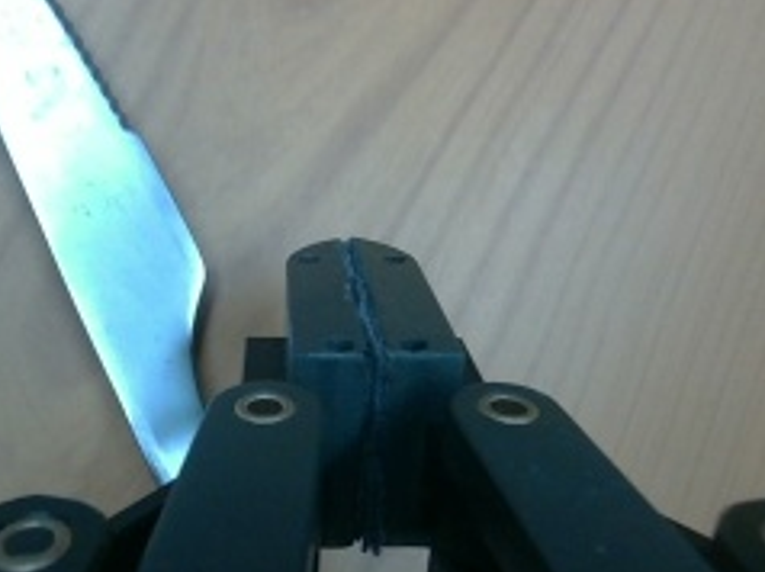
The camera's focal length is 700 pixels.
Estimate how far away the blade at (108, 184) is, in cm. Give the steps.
True span ≈ 2.2 cm
Opposite edges: (35, 217), (156, 164)
Span in the image = sqrt((156 - 35)^2 + (217 - 164)^2) = 132 px
Depth = focal length * true span / span in the image = 700 * 2.2 / 132 = 11.7 cm
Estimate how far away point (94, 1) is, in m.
0.12
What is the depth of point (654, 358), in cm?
13.2
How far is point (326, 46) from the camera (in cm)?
12.7
